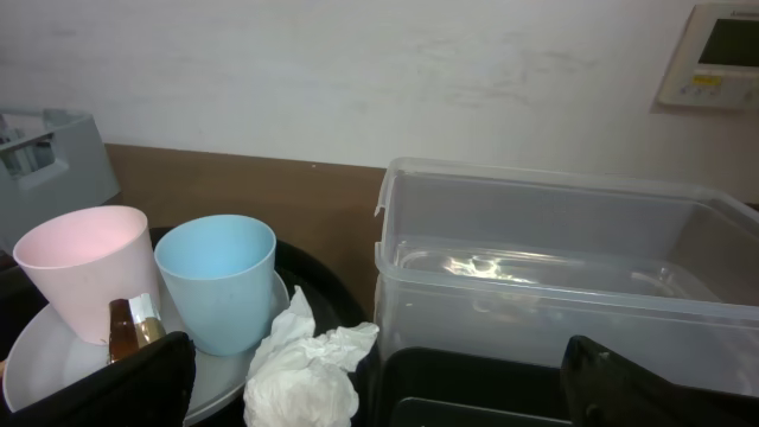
**Which way and how far, horizontally and vertically, to line the fingers up with the tissue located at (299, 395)? Reply in plain English.**
The offset is 4.5 cm left and 11.6 cm down.

**Which way and how far, horizontally and vertically, to line the fingers up with the plate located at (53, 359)? Reply in plain English.**
The offset is 22.8 cm left and 13.5 cm down.

**Compute the distance between the fingertips and the pink cup located at (67, 248). Reply in plain English.**
28.9 cm from the fingertips.

**how much do we shift the wrist sideways to center the fingers on the blue cup located at (215, 254)
Reply in plain English.**
About 12.4 cm left.

**How far ahead of the fingertips, in the direction they point, is the blue cup located at (215, 254)? Reply in plain English.**
The blue cup located at (215, 254) is 18.1 cm ahead.

**How far forward of the tool tip is the plate, along the tool axis? Reply in plain English.**
12.8 cm from the fingertips.

